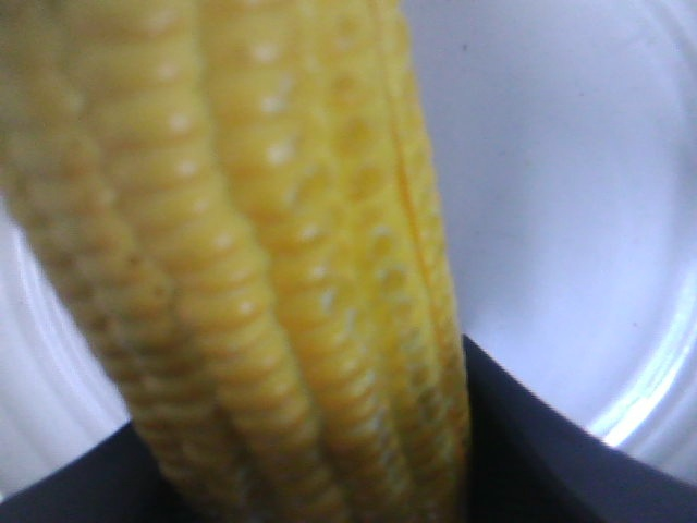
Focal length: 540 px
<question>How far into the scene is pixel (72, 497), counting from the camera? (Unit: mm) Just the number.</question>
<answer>64</answer>
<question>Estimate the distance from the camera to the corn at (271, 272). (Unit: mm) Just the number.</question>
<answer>57</answer>
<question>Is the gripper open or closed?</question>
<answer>Partly open, fingers apart</answer>
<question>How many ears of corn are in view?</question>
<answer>One</answer>
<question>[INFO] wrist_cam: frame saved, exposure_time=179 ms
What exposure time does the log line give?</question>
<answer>The log gives an exposure time of 179 ms.</answer>
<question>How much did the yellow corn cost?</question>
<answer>The photo doesn't show what the corn cost, so I can't tell.</answer>
